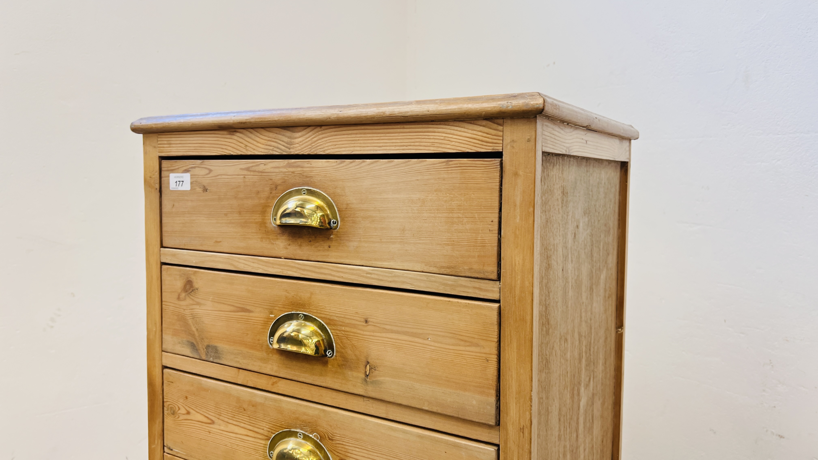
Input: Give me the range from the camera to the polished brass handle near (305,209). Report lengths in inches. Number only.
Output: 39.5
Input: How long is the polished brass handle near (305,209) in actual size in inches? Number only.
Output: 3.8
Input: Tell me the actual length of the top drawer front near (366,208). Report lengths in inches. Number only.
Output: 19.2
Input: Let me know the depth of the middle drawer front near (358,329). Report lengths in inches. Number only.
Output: 39.3
